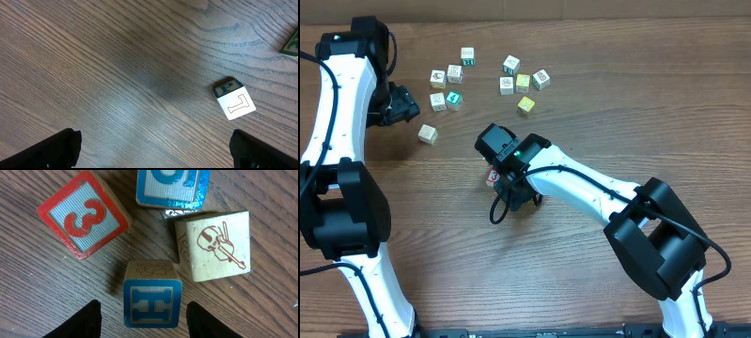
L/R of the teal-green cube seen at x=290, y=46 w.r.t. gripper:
right
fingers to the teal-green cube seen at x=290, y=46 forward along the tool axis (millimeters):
78
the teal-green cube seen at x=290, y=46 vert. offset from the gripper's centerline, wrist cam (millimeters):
41 up
